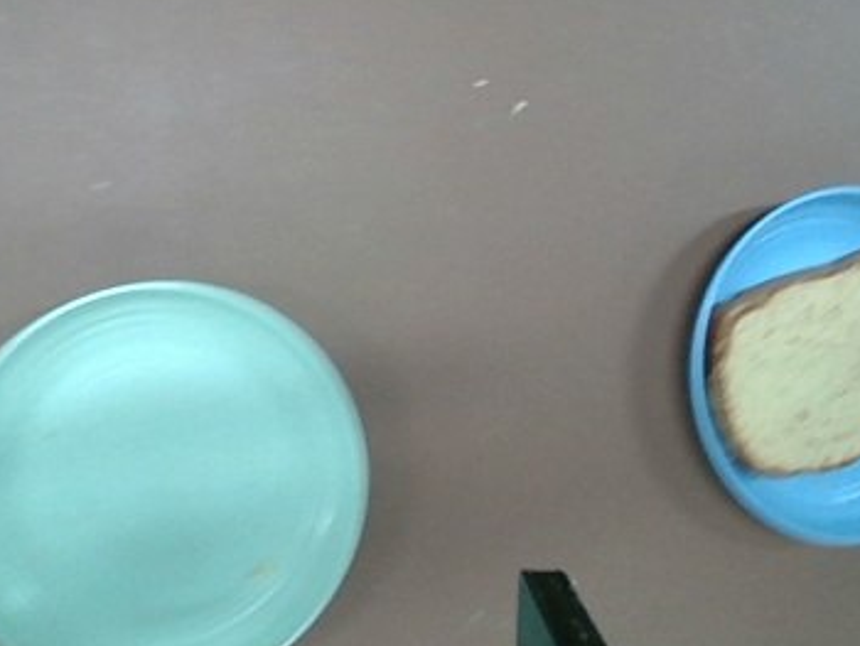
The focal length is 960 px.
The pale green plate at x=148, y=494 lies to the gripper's left.
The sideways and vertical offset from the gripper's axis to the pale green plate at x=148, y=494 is 0.06 m to the left and 0.09 m down.
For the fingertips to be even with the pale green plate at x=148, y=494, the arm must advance 0.29 m.
